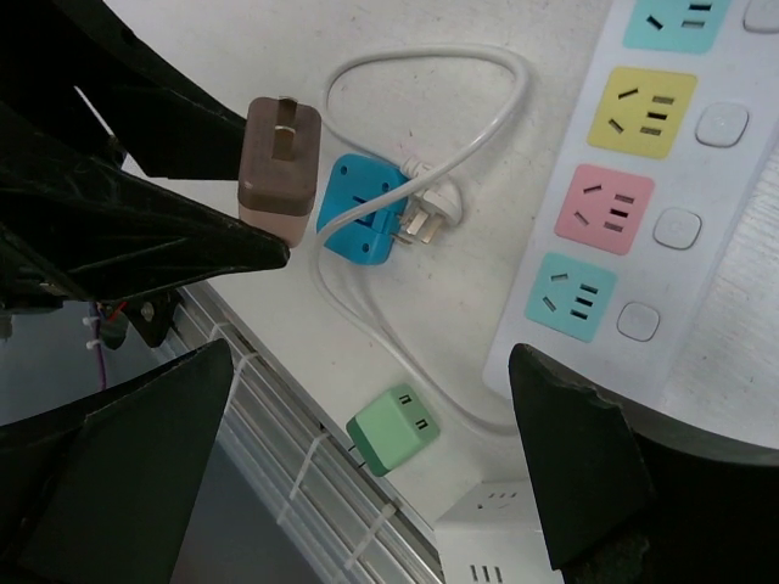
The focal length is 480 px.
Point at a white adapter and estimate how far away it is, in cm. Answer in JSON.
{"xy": [488, 535], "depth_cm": 22.0}
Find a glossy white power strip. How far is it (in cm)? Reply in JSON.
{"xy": [704, 181], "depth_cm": 18.8}
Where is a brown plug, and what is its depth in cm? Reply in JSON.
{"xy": [280, 157], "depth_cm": 16.6}
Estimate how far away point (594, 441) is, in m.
0.088
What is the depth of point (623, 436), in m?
0.078
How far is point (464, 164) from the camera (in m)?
0.279
